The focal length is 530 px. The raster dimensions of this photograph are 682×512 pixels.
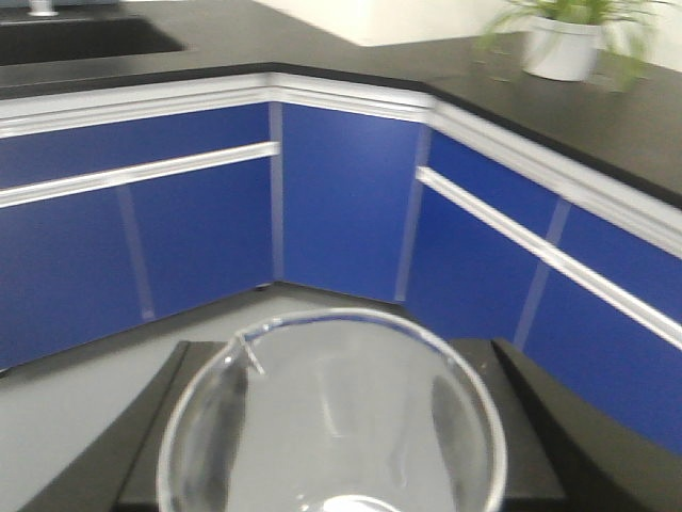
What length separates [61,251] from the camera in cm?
121.1

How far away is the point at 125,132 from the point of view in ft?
3.796

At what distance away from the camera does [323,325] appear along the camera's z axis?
0.112 metres

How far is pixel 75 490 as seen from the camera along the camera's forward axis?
0.229 ft

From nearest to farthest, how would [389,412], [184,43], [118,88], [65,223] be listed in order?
[389,412] → [118,88] → [65,223] → [184,43]

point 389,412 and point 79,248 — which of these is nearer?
point 389,412

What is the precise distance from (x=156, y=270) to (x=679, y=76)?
141.1 cm

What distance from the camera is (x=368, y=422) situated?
11.1 centimetres

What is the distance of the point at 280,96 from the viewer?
129.3 cm

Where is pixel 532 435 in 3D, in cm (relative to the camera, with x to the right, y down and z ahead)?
(3.1, 3.2, 8.6)

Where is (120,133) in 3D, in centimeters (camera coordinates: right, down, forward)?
(-47.5, -22.6, 115.4)

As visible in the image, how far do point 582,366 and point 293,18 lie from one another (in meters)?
1.253

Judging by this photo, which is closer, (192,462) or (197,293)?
(192,462)

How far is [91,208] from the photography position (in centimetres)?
120.0

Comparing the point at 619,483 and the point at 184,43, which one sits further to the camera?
the point at 184,43

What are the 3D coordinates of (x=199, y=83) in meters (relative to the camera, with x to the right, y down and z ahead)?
(-0.313, -0.346, 1.189)

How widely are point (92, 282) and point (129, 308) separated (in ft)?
0.437

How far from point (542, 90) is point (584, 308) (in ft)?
1.601

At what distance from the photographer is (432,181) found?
4.218 ft

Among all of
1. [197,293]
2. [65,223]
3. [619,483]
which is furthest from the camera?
[197,293]

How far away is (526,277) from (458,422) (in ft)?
3.564

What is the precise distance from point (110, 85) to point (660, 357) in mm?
1143

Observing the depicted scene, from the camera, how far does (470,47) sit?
1.452 metres
